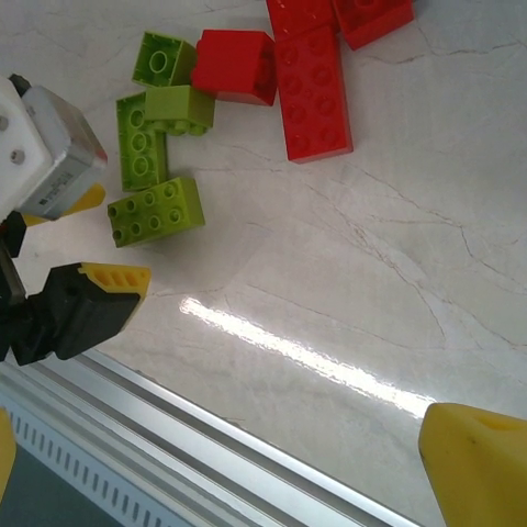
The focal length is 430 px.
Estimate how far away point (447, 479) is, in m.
0.084
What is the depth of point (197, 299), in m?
0.294
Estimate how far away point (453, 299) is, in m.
0.218
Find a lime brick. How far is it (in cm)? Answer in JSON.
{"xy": [163, 211], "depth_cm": 27.9}
